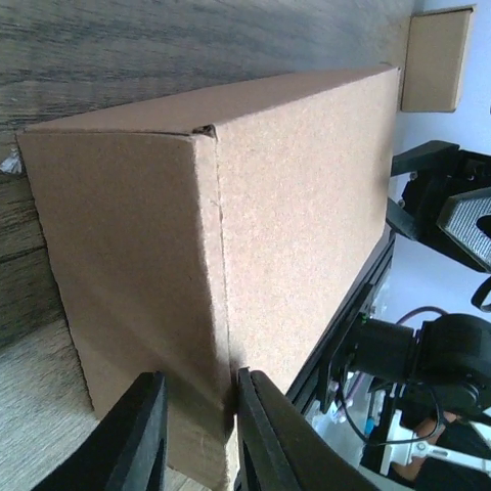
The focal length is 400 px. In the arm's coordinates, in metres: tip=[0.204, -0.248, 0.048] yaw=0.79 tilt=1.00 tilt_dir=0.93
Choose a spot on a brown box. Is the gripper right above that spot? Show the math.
Brown box: at (212, 217)
Spot straight below the gripper: (202, 395)
Gap right in the image ≈ -0.006 m, after correcting for the viewing angle (in raw pixels, the point is right of the landing spot)
Gap up in the image ≈ 0.045 m
Image right, in the arm's axes = (cos(yaw), sin(yaw)) = (cos(0.79), sin(0.79)) = (0.704, 0.710)
Image up, in the arm's axes = (-sin(yaw), cos(yaw)) = (-0.710, 0.704)
Move = gap right × image right + gap up × image up = -0.006 × (0.704, 0.710) + 0.045 × (-0.710, 0.704) = (-0.036, 0.027) m
Target = tip + move = (0.204, -0.248) + (-0.036, 0.027) = (0.168, -0.221) m
Distance to move = √((-0.036)² + 0.027²) = 0.045 m
Lined up (within 0.02 m)? 0.045 ≥ 0.02, so no
